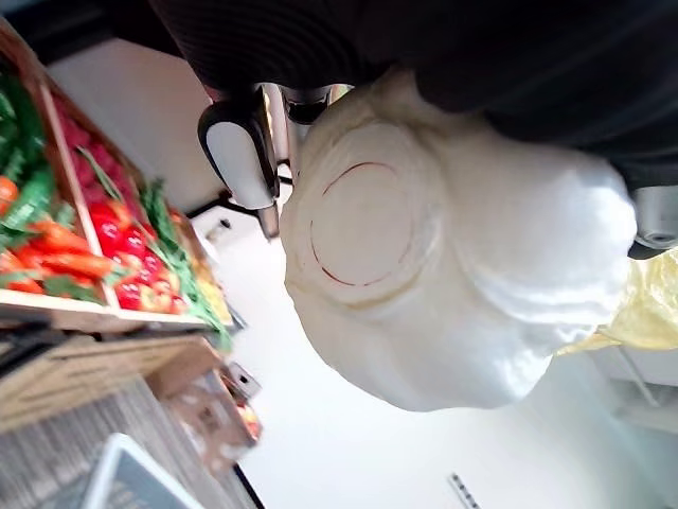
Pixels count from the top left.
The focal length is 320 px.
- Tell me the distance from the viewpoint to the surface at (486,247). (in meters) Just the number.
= 0.062
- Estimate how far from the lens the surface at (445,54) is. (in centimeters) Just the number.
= 4.8
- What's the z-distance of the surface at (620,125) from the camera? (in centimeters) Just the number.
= 4.6
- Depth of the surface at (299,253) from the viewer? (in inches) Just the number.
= 3.2
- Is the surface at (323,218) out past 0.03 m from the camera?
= Yep
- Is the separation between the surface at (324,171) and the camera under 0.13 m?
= Yep
